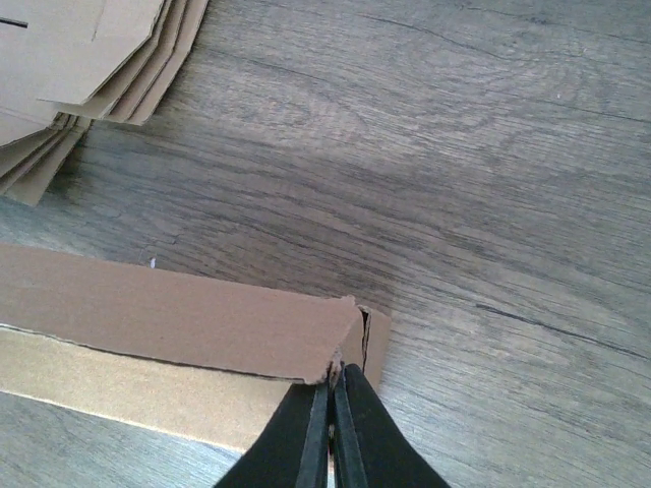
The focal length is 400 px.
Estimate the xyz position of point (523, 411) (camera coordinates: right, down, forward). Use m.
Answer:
(0.097, 0.081, 0.190)

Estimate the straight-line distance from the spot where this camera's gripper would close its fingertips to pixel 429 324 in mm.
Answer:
122

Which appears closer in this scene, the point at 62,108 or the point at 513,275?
the point at 513,275

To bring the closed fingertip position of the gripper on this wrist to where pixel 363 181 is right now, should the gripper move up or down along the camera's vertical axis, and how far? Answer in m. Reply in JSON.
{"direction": "up", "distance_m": 0.069}

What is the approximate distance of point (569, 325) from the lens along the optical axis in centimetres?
19.1

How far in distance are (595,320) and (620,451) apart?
5.9 centimetres

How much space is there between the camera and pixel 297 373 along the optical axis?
0.080 metres

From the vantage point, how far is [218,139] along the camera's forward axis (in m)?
0.245

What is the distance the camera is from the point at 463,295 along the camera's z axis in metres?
0.203

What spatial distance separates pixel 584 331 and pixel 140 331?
19.5cm

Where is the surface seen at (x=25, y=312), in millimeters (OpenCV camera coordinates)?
(-77, 18, 101)

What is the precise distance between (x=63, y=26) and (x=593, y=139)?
1.105 feet

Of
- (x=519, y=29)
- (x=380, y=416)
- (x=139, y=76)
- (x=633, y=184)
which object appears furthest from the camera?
(x=139, y=76)

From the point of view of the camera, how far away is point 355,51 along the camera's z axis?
0.232m

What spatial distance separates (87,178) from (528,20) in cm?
28.3

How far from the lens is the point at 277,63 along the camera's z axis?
0.795 ft

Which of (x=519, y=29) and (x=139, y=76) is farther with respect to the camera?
(x=139, y=76)

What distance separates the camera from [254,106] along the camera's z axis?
24.2 cm

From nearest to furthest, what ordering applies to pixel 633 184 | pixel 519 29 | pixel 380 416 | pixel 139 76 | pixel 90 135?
pixel 380 416 < pixel 633 184 < pixel 519 29 < pixel 139 76 < pixel 90 135

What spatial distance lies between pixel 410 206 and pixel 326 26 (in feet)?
0.402

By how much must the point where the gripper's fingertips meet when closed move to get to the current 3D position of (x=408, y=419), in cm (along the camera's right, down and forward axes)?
(4.2, 5.5, 10.6)

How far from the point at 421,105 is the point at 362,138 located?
37 millimetres

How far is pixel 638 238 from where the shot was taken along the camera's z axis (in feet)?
0.619

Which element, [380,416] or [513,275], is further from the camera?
[513,275]

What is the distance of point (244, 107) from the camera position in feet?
0.799

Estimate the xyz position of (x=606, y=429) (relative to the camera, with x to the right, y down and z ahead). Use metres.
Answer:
(0.131, 0.086, 0.182)

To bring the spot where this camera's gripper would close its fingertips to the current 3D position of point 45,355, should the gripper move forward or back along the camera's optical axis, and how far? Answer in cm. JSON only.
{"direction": "forward", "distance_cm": 4.5}
